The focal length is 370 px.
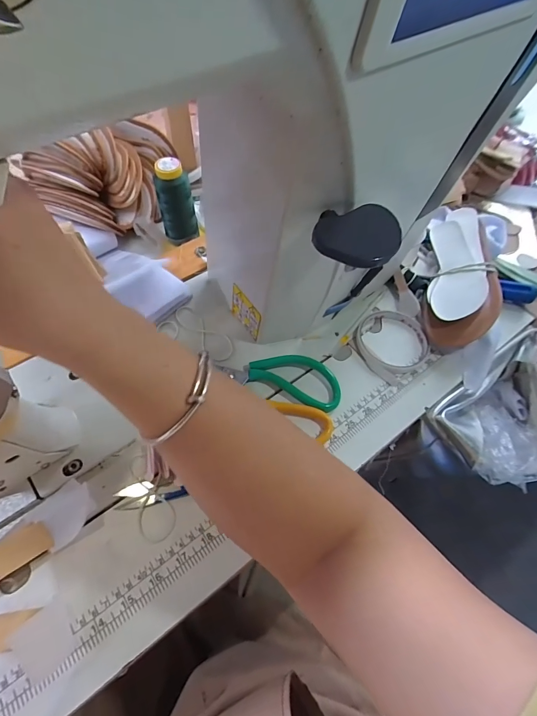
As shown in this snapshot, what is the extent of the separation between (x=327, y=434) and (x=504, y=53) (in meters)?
0.325

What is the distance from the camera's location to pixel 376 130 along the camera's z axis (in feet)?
1.062

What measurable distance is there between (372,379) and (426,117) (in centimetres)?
25.0

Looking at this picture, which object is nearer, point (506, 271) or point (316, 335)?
point (316, 335)

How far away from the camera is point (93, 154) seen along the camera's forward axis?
0.427m

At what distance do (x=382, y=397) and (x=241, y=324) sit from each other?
0.593 ft

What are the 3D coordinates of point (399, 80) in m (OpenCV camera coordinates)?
(0.104, -0.221, 0.293)

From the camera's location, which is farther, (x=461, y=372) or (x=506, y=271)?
(x=506, y=271)

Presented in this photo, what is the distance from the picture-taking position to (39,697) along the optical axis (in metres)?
0.273

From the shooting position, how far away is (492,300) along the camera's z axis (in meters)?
0.411

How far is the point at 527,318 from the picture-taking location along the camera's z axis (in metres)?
0.470

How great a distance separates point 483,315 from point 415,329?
74 mm

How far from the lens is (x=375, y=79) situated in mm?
301

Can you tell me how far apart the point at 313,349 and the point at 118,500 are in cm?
25.7

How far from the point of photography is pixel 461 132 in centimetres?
27.8

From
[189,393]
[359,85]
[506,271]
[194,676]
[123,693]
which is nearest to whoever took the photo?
[189,393]

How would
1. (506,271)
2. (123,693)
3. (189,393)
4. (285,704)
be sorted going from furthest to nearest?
1. (506,271)
2. (123,693)
3. (285,704)
4. (189,393)

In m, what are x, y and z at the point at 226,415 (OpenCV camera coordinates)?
(-0.024, 0.033, 0.214)

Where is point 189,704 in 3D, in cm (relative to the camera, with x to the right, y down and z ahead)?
(-7.2, 31.5, 33.4)

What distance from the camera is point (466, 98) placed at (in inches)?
10.44

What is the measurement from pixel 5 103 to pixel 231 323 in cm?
33.4

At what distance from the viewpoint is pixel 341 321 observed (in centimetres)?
44.9

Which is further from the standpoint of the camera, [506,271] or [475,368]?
[506,271]
